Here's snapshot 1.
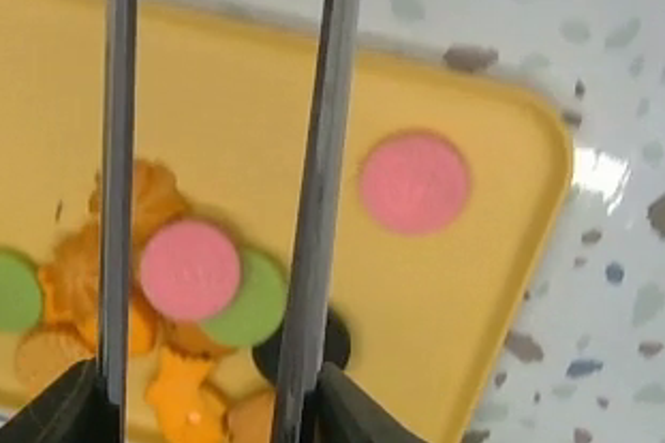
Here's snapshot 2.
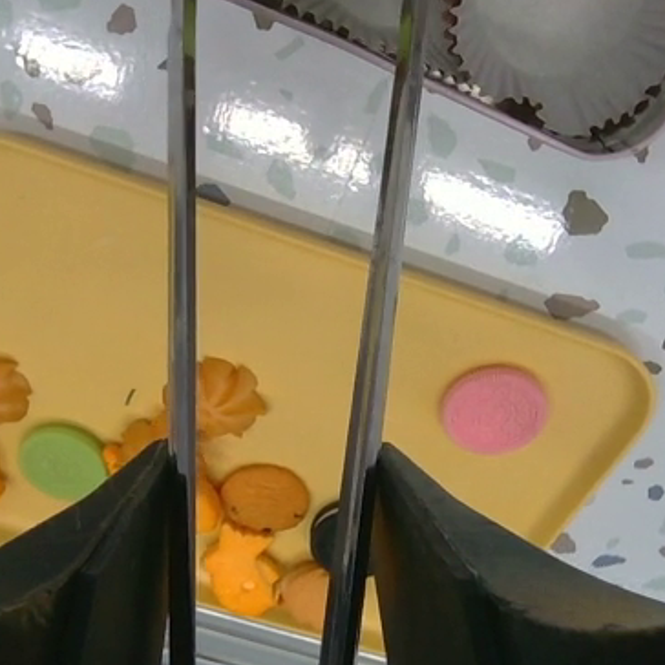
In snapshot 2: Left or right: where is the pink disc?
Right.
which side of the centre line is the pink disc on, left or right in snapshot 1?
Left.
